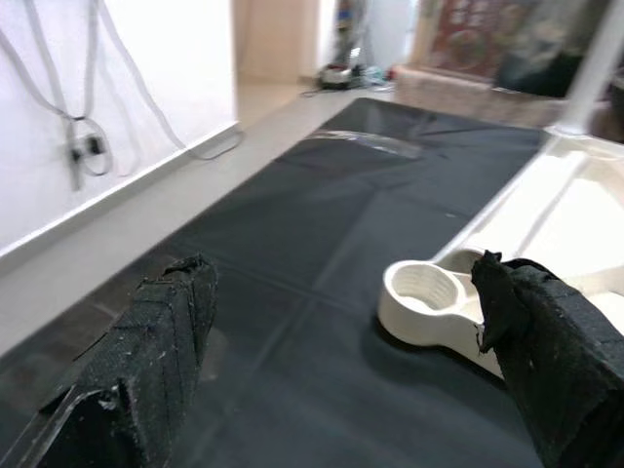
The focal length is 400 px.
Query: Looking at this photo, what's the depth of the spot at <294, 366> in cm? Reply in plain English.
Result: Close to 26.0 centimetres.
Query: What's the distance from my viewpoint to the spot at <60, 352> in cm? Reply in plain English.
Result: The spot at <60, 352> sits about 25.4 centimetres away.
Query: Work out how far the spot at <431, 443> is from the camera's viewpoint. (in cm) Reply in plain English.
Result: Estimated at 22.4 centimetres.
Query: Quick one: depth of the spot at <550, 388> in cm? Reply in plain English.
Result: 7.3 centimetres, roughly.
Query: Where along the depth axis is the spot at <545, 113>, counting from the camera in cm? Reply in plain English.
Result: I'd say 90.2 centimetres.
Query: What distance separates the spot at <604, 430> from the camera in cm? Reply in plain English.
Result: 6.2 centimetres, roughly.
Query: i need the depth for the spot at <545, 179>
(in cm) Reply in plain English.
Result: About 45.7 centimetres.
